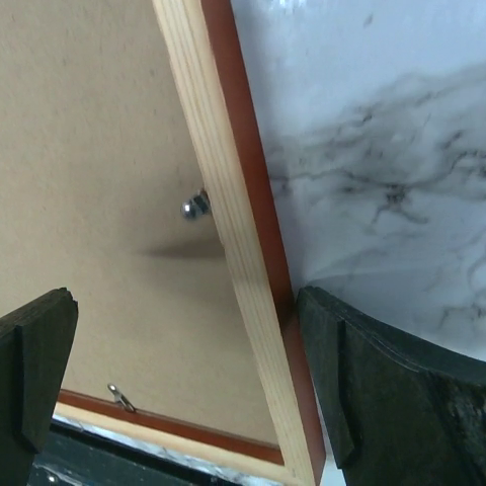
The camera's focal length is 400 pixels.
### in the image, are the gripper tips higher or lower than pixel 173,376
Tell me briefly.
The gripper tips are higher in the image.

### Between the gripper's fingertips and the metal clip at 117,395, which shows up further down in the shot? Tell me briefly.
In the shot, the metal clip at 117,395 appears further down.

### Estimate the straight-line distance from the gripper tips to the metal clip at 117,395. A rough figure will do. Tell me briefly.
I'd put it at 0.14 m.

